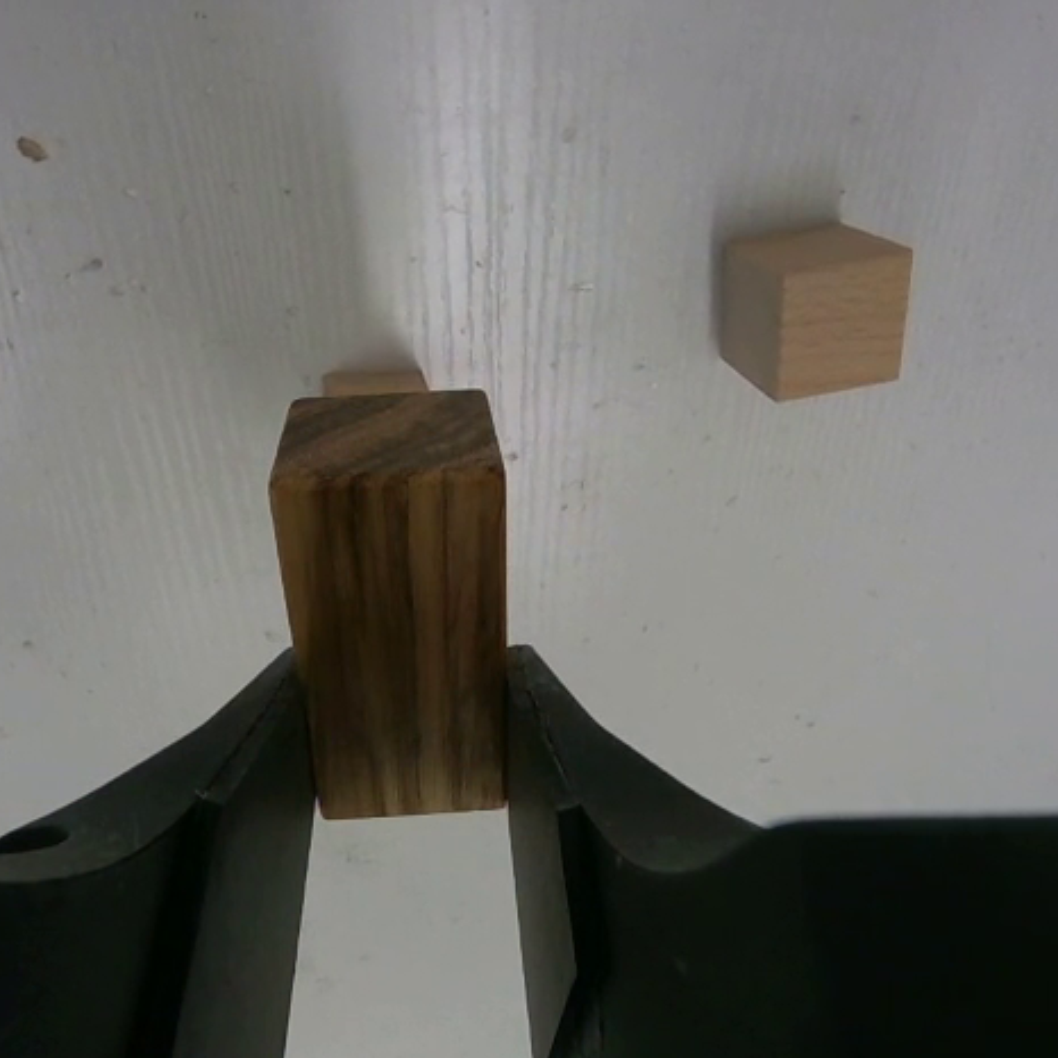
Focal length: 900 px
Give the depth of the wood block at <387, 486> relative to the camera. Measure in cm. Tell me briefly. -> Approximately 11 centimetres.
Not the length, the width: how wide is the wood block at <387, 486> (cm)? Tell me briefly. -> About 3 centimetres.
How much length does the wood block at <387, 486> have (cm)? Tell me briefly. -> Probably 6 centimetres.
